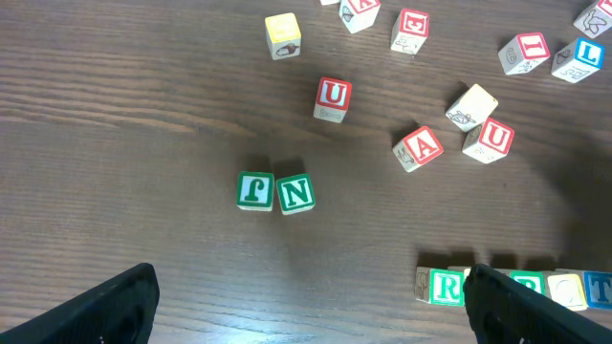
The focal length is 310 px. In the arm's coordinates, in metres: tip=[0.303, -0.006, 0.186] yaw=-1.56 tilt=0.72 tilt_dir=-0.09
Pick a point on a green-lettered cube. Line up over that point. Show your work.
Green-lettered cube: pixel (255, 182)
Spot straight below the gripper: (287, 265)
Gap right in the image: about -0.029 m
Gap up in the image: about 0.069 m
Image right, in the arm's axes = (cos(yaw), sin(yaw)) = (cos(-1.56), sin(-1.56)) = (0.011, -1.000)
Image up, in the arm's axes = (-sin(yaw), cos(yaw)) = (1.000, 0.011)
Move = gap right * image right + gap up * image up = -0.029 * (0.011, -1.000) + 0.069 * (1.000, 0.011) = (0.069, 0.030) m
Goal = tip + move = (0.303, -0.006) + (0.069, 0.030) = (0.372, 0.024) m
Length of the move = sqrt(0.069^2 + 0.030^2) = 0.075 m
Lined up to begin with (within 0.02 m)? 0.075 >= 0.02, so no
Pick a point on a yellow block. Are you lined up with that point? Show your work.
Yellow block: pixel (281, 24)
Spot straight below the gripper: (287, 265)
Gap right in the image: about -0.013 m
Gap up in the image: about 0.227 m
Image right, in the arm's axes = (cos(yaw), sin(yaw)) = (cos(-1.56), sin(-1.56)) = (0.011, -1.000)
Image up, in the arm's axes = (-sin(yaw), cos(yaw)) = (1.000, 0.011)
Move = gap right * image right + gap up * image up = -0.013 * (0.011, -1.000) + 0.227 * (1.000, 0.011) = (0.227, 0.015) m
Goal = tip + move = (0.303, -0.006) + (0.227, 0.015) = (0.530, 0.009) m
Length of the move = sqrt(0.227^2 + 0.015^2) = 0.227 m
Lined up (within 0.02 m)? 0.227 >= 0.02, so no
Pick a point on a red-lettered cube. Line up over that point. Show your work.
Red-lettered cube: pixel (417, 149)
Spot straight below the gripper: (287, 265)
Gap right in the image: about 0.115 m
Gap up in the image: about 0.103 m
Image right, in the arm's axes = (cos(yaw), sin(yaw)) = (cos(-1.56), sin(-1.56)) = (0.011, -1.000)
Image up, in the arm's axes = (-sin(yaw), cos(yaw)) = (1.000, 0.011)
Move = gap right * image right + gap up * image up = 0.115 * (0.011, -1.000) + 0.103 * (1.000, 0.011) = (0.104, -0.114) m
Goal = tip + move = (0.303, -0.006) + (0.104, -0.114) = (0.407, -0.120) m
Length of the move = sqrt(0.104^2 + (-0.114)^2) = 0.154 m
Lined up to begin with (within 0.02 m)? 0.154 >= 0.02, so no
